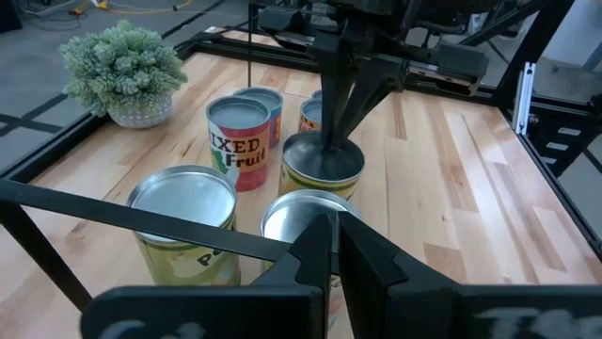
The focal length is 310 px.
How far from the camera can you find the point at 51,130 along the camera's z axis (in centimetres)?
183.6

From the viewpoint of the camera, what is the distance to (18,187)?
0.460 feet

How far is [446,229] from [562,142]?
22.38 inches

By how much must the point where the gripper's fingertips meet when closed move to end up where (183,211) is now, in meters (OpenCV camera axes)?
(-0.087, 0.006, 0.086)

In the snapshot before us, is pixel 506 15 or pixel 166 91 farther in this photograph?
pixel 506 15

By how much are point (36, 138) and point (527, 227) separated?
91.44 inches

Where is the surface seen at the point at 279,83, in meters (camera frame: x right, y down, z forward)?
(-0.053, -0.194, 0.661)

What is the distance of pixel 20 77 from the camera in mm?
2253

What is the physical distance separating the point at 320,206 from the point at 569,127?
2.614 ft

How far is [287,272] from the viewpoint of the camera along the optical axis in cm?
6.3

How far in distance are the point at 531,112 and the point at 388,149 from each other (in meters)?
0.434

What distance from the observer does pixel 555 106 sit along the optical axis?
698 mm

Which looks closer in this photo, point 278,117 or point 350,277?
point 350,277

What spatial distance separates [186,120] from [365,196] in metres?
0.323

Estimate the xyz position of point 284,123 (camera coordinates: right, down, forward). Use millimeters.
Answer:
(-31, -77, 480)

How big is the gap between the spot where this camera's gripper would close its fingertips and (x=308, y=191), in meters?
0.108

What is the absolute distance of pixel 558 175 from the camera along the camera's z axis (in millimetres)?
773

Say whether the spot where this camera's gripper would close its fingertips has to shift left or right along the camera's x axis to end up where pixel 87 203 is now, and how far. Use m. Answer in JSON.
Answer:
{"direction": "left", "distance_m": 0.110}

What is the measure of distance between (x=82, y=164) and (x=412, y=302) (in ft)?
1.579

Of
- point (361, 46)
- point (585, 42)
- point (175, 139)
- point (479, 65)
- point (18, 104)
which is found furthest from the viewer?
point (585, 42)

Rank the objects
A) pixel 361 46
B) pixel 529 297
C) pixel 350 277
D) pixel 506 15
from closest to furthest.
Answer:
pixel 529 297
pixel 350 277
pixel 361 46
pixel 506 15

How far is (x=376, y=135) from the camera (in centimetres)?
55.1

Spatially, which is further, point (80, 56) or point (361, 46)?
point (80, 56)

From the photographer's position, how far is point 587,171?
7.169 feet

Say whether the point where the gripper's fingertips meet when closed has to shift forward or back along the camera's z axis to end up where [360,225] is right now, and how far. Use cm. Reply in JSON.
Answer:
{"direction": "back", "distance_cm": 1.8}

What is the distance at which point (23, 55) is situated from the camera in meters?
2.527

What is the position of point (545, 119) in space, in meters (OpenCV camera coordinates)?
(0.562, -0.125, 0.703)
